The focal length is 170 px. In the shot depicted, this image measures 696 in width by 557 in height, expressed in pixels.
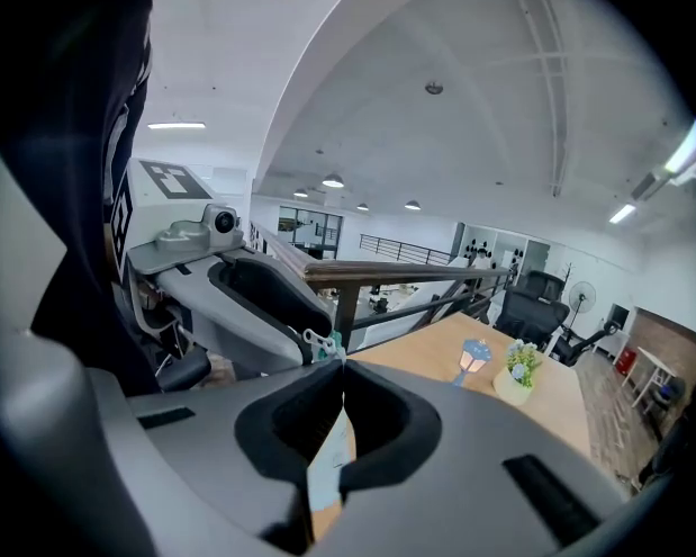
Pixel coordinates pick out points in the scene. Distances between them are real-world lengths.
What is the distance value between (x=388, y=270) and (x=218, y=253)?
0.545 m

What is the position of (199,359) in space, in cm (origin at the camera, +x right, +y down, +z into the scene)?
(-67.3, 36.9, 57.8)

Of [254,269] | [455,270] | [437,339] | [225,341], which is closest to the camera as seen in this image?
[225,341]

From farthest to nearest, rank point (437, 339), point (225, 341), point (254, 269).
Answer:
point (437, 339)
point (254, 269)
point (225, 341)

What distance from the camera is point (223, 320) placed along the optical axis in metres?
0.075

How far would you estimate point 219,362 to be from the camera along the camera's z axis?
104.2cm

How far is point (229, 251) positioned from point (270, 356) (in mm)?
102

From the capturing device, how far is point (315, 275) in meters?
0.448

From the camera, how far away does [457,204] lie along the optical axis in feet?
14.728

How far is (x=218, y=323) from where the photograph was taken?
7.4cm

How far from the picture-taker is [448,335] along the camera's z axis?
26.63 inches

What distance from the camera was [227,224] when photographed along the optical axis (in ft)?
0.396

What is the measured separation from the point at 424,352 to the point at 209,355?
1525mm

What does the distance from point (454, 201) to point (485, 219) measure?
109.6cm

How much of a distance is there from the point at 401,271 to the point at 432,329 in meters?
0.326

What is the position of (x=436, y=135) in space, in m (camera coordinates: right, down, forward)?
(1.793, -2.887, 2.565)

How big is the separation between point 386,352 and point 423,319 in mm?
3983

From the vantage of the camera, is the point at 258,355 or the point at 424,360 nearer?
the point at 258,355

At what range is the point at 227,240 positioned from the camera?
0.124 meters

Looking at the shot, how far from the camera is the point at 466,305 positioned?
4.434 feet

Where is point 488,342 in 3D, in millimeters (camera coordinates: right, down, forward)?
(667, 307, 639)

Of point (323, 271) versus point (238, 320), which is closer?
point (238, 320)

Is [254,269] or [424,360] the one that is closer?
[254,269]
